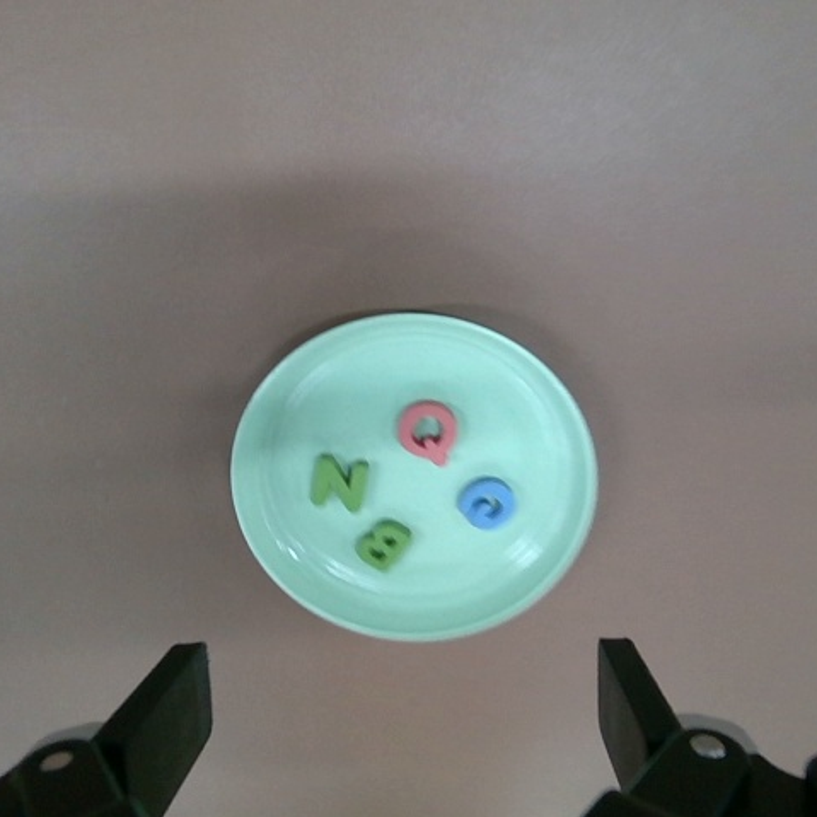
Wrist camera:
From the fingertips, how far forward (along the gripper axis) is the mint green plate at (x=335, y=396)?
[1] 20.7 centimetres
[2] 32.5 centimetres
[1] 20.7 centimetres
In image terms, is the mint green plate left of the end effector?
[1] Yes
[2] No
[1] Yes
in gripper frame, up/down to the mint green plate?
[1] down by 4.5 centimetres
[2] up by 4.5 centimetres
[2] up by 4.5 centimetres
